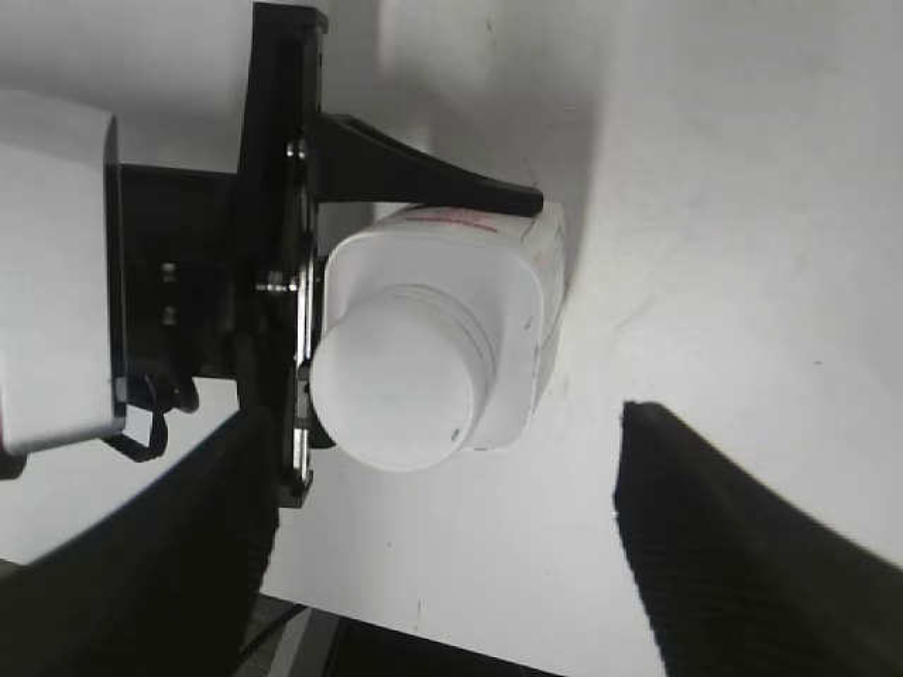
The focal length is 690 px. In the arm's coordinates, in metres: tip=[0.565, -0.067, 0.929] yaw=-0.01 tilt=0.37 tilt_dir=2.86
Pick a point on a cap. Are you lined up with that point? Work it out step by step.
Cap: pixel (400, 377)
Spot straight below the gripper: (527, 341)
Error right in the picture ≈ -0.023 m
Error up in the picture ≈ -0.001 m
Picture right, in the arm's axes = (cos(yaw), sin(yaw)) = (cos(-0.01), sin(-0.01)) = (1.000, -0.010)
Picture up, in the arm's axes = (-sin(yaw), cos(yaw)) = (0.010, 1.000)
Move = error right × picture right + error up × picture up = -0.023 × (1.000, -0.010) + (-0.001) × (0.010, 1.000) = (-0.023, -0.001) m
Target = tip + move = (0.565, -0.067) + (-0.023, -0.001) = (0.542, -0.068) m
Distance to move = √((-0.023)² + (-0.001)²) = 0.023 m
Lined up (within 0.02 m)? 0.023 ≥ 0.02, so no
